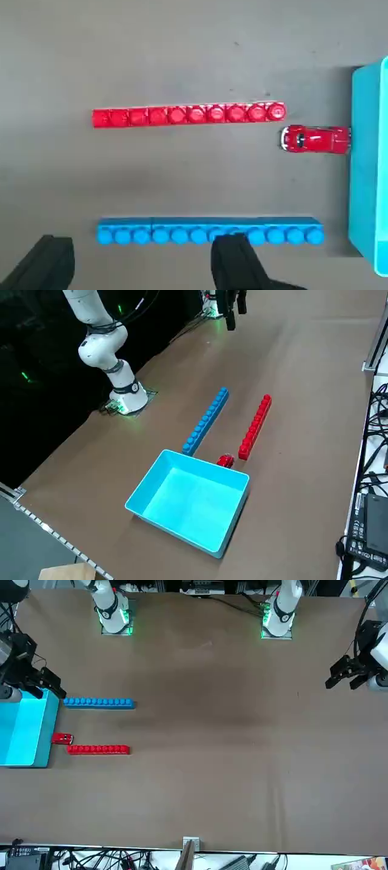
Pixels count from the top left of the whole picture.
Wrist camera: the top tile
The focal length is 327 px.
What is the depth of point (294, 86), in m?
0.549
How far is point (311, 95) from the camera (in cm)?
54.9
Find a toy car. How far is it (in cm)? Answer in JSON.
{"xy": [316, 140], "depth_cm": 53.2}
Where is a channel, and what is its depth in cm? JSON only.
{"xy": [187, 174], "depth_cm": 57.7}
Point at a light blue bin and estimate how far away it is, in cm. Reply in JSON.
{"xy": [366, 162], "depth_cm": 49.6}
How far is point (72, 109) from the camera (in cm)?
57.9
